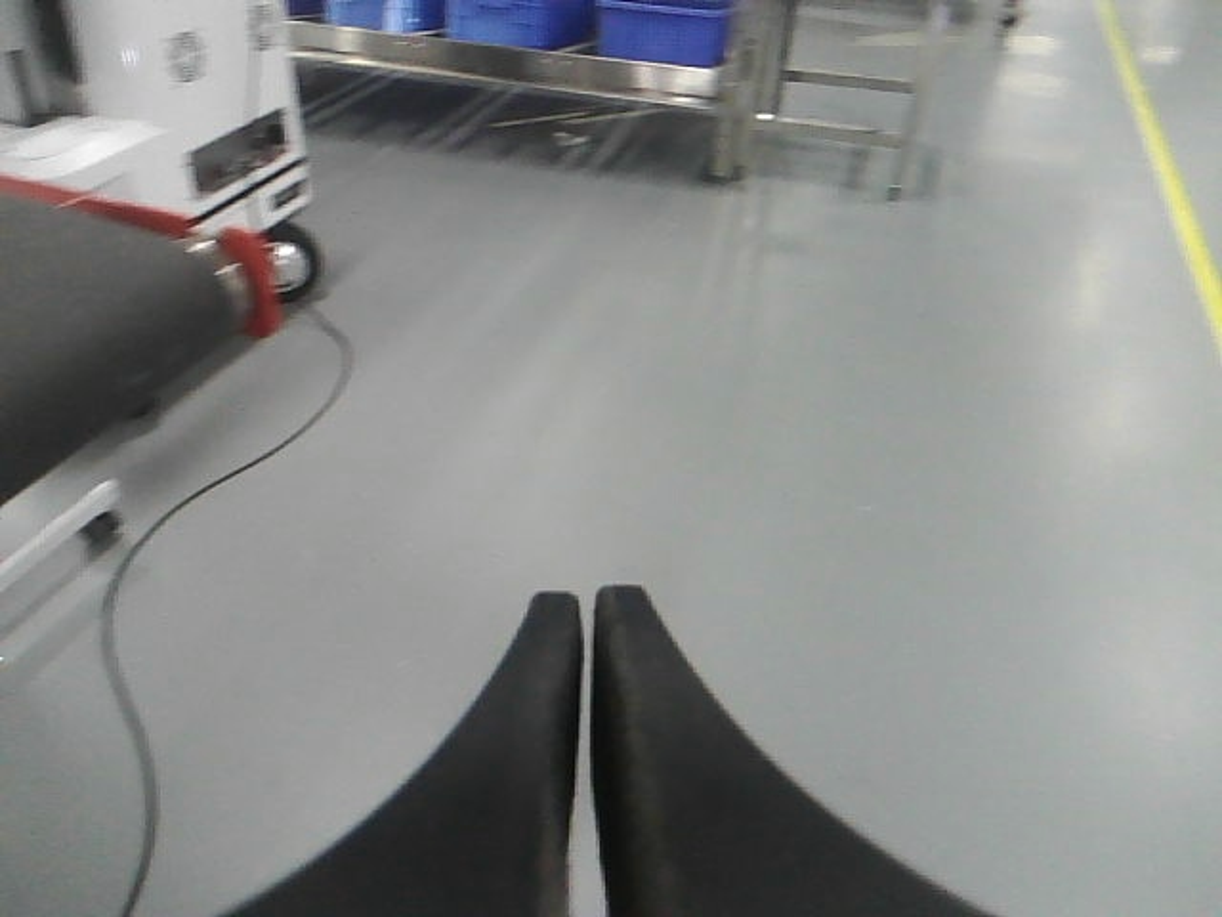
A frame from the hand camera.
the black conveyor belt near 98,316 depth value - 25.6 inches.
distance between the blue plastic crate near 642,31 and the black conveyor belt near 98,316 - 90.4 inches.
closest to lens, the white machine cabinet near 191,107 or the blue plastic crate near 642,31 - The white machine cabinet.
